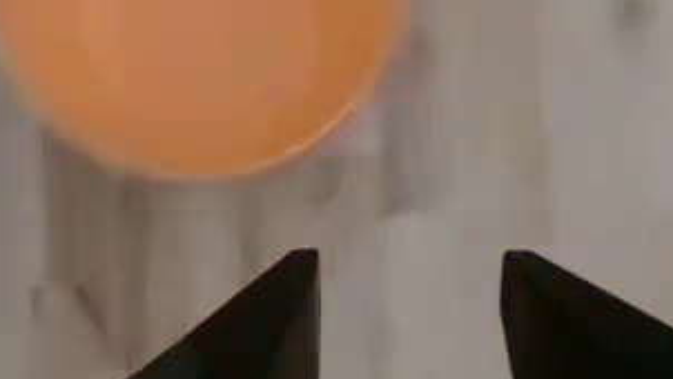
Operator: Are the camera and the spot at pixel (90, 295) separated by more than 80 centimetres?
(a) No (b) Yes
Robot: (a)
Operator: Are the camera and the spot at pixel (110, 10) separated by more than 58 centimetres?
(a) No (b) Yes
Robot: (a)
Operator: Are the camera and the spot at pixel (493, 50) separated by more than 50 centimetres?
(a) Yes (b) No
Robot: (b)
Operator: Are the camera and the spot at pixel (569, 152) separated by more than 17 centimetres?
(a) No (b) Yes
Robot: (b)
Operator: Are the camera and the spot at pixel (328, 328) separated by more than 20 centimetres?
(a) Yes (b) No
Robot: (a)
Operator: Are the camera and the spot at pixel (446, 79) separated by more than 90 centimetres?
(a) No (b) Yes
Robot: (a)
